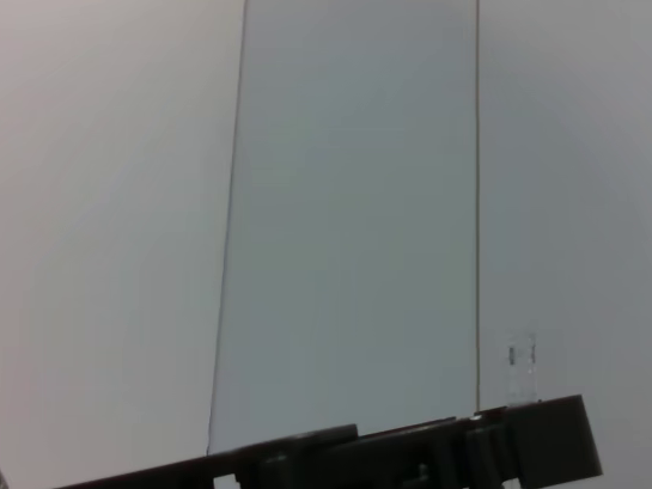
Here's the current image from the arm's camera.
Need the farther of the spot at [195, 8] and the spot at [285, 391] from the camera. The spot at [195, 8], by depth.
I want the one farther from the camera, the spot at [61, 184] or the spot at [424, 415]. The spot at [61, 184], I'd say.
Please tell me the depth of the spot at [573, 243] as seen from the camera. About 19.9 in.
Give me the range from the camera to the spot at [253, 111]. About 33.9 in from the camera.
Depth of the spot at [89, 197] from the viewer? The spot at [89, 197] sits about 30.5 in away.
